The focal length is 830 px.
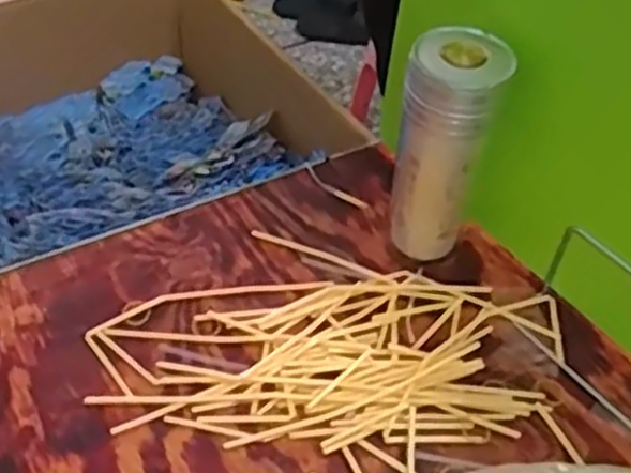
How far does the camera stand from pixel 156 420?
21.81 inches

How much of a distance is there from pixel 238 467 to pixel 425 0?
0.38m

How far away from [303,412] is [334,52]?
4.839ft

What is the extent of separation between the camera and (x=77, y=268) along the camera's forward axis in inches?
25.16

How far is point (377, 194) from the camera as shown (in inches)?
28.27

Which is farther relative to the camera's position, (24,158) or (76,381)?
(24,158)

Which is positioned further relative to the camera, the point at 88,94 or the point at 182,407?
the point at 88,94

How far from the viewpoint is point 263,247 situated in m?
0.67

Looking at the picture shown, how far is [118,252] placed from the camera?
64.9 cm

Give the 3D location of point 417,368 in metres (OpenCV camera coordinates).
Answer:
(0.070, 0.091, 0.574)

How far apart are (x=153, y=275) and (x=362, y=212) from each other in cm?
18.3

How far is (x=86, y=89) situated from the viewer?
1.16 m

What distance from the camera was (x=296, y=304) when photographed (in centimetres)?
61.8

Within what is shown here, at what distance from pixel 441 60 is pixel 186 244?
0.26 metres

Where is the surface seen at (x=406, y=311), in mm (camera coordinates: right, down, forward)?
(68, 57, 624)

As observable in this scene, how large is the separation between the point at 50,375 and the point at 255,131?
1.771 feet

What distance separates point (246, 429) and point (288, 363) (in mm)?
56

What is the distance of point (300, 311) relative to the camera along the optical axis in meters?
0.61

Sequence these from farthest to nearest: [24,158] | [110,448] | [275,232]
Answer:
[24,158], [275,232], [110,448]

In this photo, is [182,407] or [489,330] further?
[489,330]

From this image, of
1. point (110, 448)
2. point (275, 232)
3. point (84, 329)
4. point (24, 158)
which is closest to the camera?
point (110, 448)

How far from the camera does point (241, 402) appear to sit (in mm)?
565

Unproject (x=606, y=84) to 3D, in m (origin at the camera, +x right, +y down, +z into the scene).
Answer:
(0.249, -0.131, 0.710)
